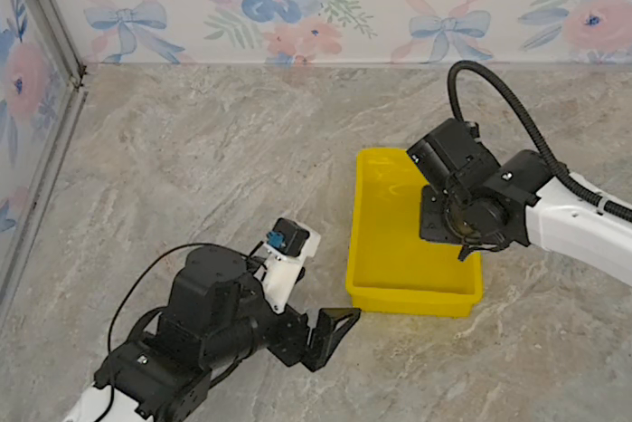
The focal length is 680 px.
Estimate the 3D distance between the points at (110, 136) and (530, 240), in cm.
77.0
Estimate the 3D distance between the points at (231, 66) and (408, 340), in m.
0.59
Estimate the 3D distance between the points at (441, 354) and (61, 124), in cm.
77.6
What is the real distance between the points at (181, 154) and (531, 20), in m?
0.64
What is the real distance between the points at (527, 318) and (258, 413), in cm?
38.1
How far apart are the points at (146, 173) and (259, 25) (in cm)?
32.3
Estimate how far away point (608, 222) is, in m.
0.56
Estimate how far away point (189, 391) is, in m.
0.59
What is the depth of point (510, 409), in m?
0.86
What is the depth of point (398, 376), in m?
0.88
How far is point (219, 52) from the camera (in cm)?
123.8
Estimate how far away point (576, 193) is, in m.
0.59
